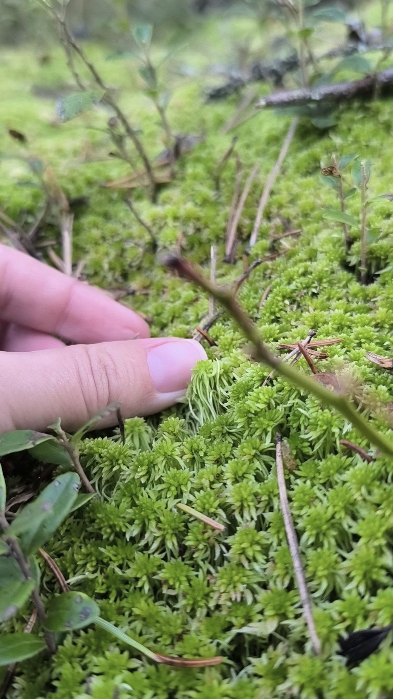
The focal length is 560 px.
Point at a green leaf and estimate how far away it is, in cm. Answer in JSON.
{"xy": [59, 510], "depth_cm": 10.5}
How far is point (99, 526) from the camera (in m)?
0.121
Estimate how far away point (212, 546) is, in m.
0.115
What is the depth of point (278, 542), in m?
0.111
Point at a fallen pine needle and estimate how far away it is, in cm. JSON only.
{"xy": [294, 549], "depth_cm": 10.7}
